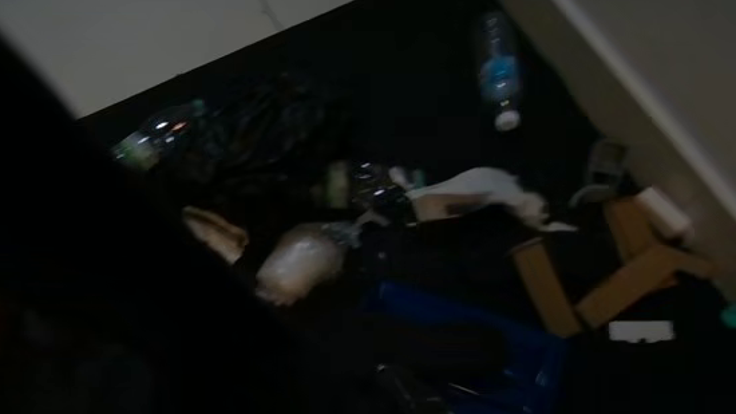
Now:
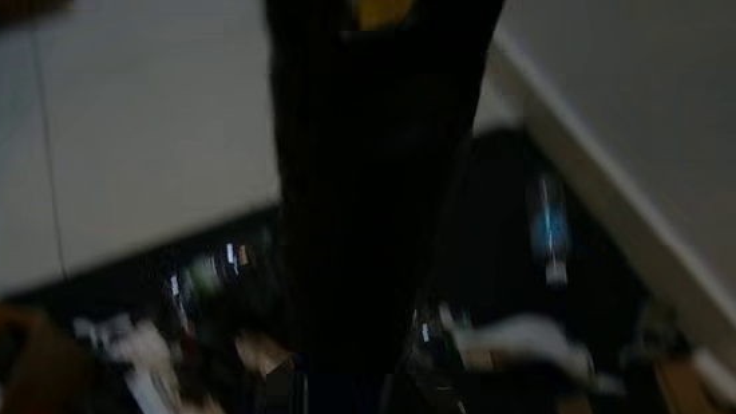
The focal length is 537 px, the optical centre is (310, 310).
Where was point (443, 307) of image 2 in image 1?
[395, 170]
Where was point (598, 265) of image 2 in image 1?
[549, 109]
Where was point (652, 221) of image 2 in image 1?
[604, 53]
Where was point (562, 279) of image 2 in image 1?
[513, 124]
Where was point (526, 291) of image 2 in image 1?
[477, 141]
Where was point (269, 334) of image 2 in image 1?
[213, 205]
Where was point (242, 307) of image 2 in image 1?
[180, 177]
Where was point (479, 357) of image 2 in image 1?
[433, 209]
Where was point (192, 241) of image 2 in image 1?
[116, 115]
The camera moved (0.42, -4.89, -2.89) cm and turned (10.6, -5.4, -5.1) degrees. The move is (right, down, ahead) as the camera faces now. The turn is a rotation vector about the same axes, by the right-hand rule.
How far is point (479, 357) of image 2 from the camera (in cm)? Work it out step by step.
Same point in image 1: (433, 209)
Lens distortion: small
Corrected for the turn = (433, 209) rotated by (-10.6, 5.4, 5.1) degrees = (490, 322)
Shift in y = 322 - 357 = -35 px
Pixels from centre = 322 - 310 = 12 px
Depth = (focal length × move down - pixels from centre × move ahead) / shift = (537 × (-4.89) - 12 × (-2.89)) / (-35) = (-2625.93 - (-34.68)) / (-35) = -2591.25 / (-35) = 74.0 cm
